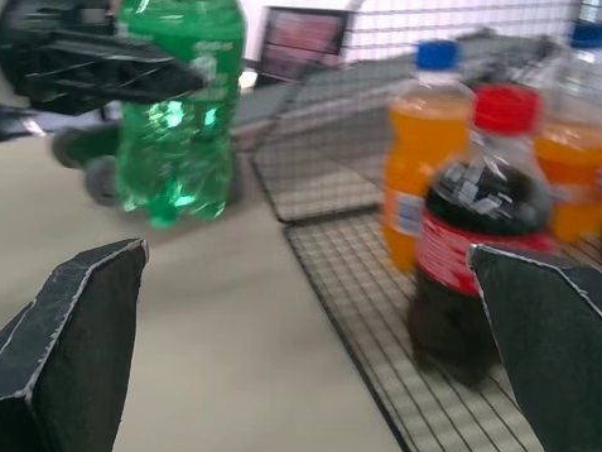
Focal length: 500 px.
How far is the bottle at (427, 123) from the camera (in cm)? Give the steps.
True size ≈ 15.5 cm
Endpoints: (406, 269), (440, 40)
Size in pixels = √((440 − 406)² + (269 − 40)²) = 232 px
Depth = focal length × true size ÷ size in pixels = 500 × 15.5 ÷ 232 = 33.4 cm
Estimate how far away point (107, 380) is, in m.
0.076
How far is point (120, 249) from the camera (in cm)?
8.7
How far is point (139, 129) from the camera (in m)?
0.265
